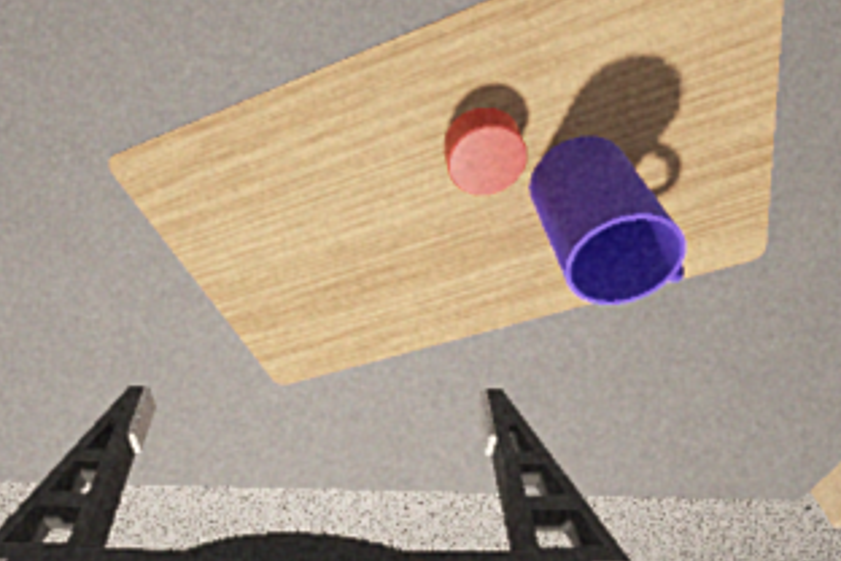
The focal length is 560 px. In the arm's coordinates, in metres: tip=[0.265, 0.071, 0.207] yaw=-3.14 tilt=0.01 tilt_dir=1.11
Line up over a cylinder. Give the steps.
Cylinder: at (483, 152)
Going straight down, the gripper lands at: (341, 47)
Error right in the picture ≈ 0.097 m
Error up in the picture ≈ -0.057 m
Picture right, in the arm's axes = (cos(yaw), sin(yaw)) = (cos(-3.14), sin(-3.14)) = (-1.000, -0.002)
Picture up, in the arm's axes = (-sin(yaw), cos(yaw)) = (0.002, -1.000)
Move = error right × picture right + error up × picture up = 0.097 × (-1.000, -0.002) + (-0.057) × (0.002, -1.000) = (-0.097, 0.057) m
Target = tip + move = (0.265, 0.071) + (-0.097, 0.057) = (0.168, 0.128) m
Distance to move = √((-0.097)² + 0.057²) = 0.113 m
Lined up already (within 0.02 m)? 0.113 ≥ 0.02, so no
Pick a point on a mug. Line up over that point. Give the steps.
Mug: at (597, 198)
Going straight down, the gripper lands at: (341, 47)
Error right in the picture ≈ 0.162 m
Error up in the picture ≈ -0.064 m
Picture right, in the arm's axes = (cos(yaw), sin(yaw)) = (cos(-3.14), sin(-3.14)) = (-1.000, -0.002)
Picture up, in the arm's axes = (-sin(yaw), cos(yaw)) = (0.002, -1.000)
Move = error right × picture right + error up × picture up = 0.162 × (-1.000, -0.002) + (-0.064) × (0.002, -1.000) = (-0.162, 0.064) m
Target = tip + move = (0.265, 0.071) + (-0.162, 0.064) = (0.103, 0.135) m
Distance to move = √((-0.162)² + 0.064²) = 0.174 m
Lined up already (within 0.02 m)? 0.174 ≥ 0.02, so no
